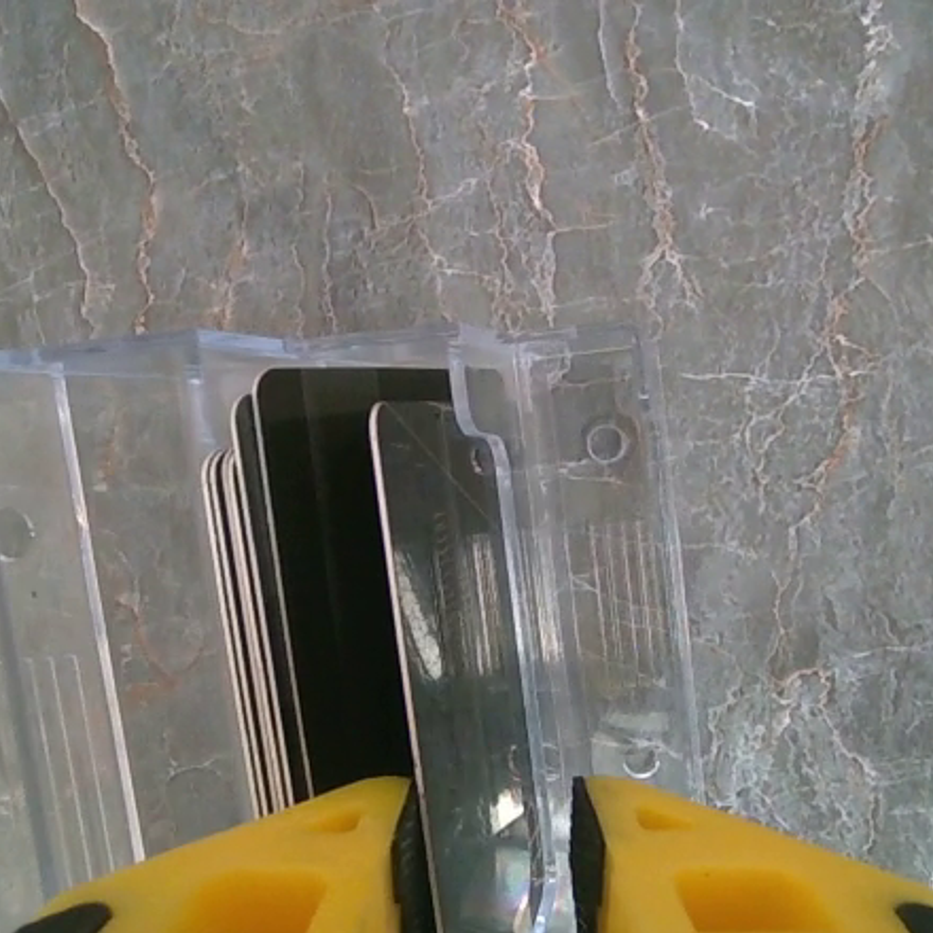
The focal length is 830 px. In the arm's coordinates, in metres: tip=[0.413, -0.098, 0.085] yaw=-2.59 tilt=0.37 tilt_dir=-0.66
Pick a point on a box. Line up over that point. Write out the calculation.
Box: pixel (596, 529)
Going straight down, the gripper lands at: (501, 806)
Offset right in the image ~ 0.010 m
Offset up in the image ~ 0.023 m
Image right, in the arm's axes = (cos(yaw), sin(yaw)) = (cos(-2.59), sin(-2.59)) = (-0.852, -0.524)
Image up, in the arm's axes = (-sin(yaw), cos(yaw)) = (0.524, -0.852)
Move = offset right * image right + offset up * image up = 0.010 * (-0.852, -0.524) + 0.023 * (0.524, -0.852) = (0.004, -0.025) m
Target = tip + move = (0.413, -0.098) + (0.004, -0.025) = (0.417, -0.123) m
Length of the move = sqrt(0.004**2 + (-0.025)**2) = 0.025 m
Lined up before the move (within 0.02 m)? 0.025 >= 0.02, so no
